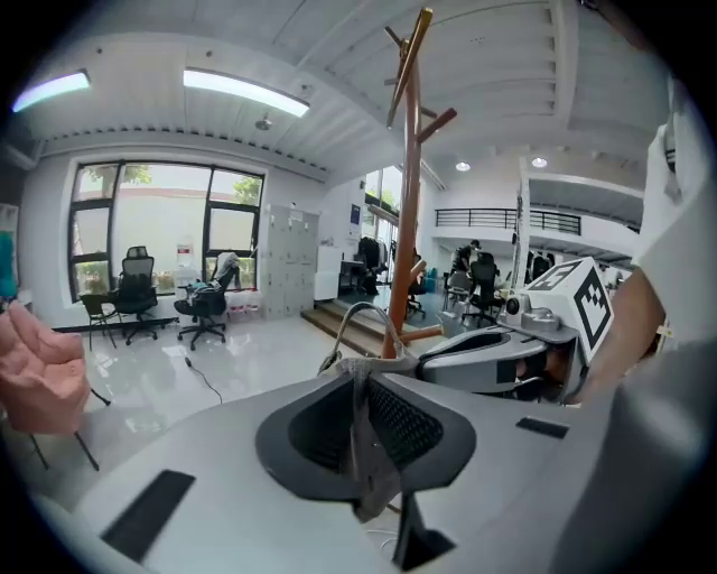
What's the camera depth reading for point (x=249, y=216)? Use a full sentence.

Point (x=249, y=216) has a depth from the camera of 2.8 meters.

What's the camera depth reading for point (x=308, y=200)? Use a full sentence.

Point (x=308, y=200) has a depth from the camera of 3.2 meters.

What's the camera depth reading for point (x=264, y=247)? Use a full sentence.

Point (x=264, y=247) has a depth from the camera of 2.5 meters.

